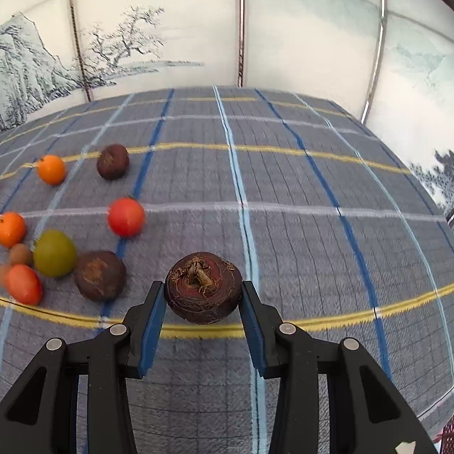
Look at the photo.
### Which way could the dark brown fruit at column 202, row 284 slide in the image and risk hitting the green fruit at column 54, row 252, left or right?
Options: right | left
left

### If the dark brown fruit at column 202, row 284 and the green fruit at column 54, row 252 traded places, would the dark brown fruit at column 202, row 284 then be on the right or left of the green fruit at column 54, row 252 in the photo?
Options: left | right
left

